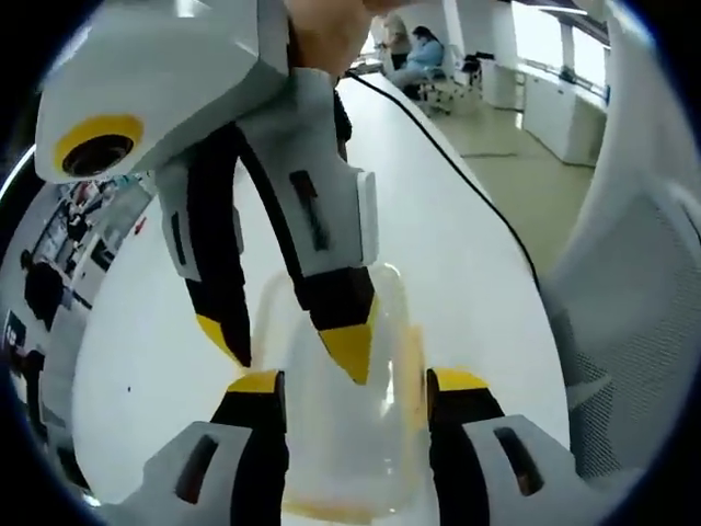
Which lies at a shorter distance from the camera: the white desk at pixel (x=460, y=273) or point (x=399, y=194)? the white desk at pixel (x=460, y=273)
Compute the depth of point (x=332, y=375) in camera coordinates. 191 millimetres
Verify: point (x=480, y=127) has smaller depth from the camera than point (x=410, y=334). Answer yes or no. no
